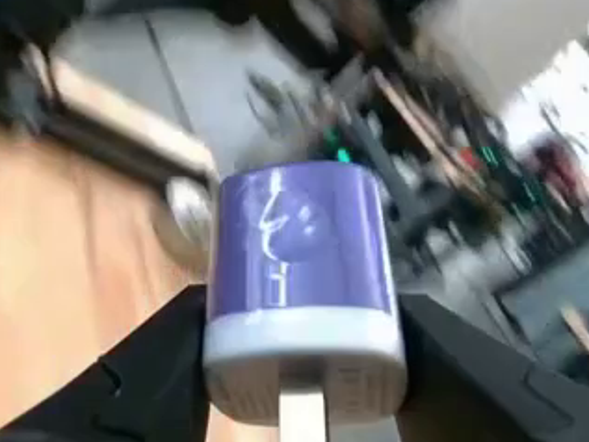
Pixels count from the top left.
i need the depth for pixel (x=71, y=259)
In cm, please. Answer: Roughly 56.0 centimetres
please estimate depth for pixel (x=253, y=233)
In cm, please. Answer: Roughly 9.7 centimetres
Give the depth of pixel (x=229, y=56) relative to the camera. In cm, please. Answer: Roughly 464.2 centimetres
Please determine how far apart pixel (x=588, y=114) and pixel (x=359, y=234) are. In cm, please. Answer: Roughly 477.7 centimetres
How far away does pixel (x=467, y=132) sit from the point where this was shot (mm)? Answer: Roughly 3851 millimetres
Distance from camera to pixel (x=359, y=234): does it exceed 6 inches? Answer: Nope
